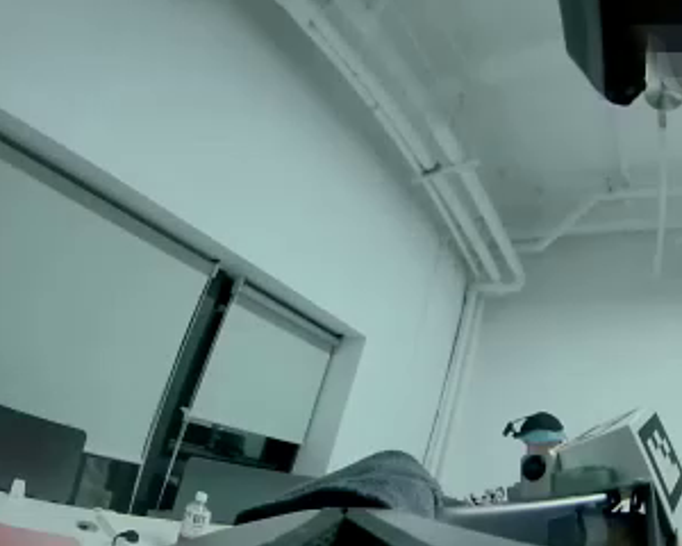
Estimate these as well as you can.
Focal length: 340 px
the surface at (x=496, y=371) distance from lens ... 226.6 cm
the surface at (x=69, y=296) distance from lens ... 89.9 cm
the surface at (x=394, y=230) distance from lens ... 200.3 cm
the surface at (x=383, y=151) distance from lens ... 202.0 cm
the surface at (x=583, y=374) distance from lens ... 192.7 cm
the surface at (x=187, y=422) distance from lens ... 116.8 cm
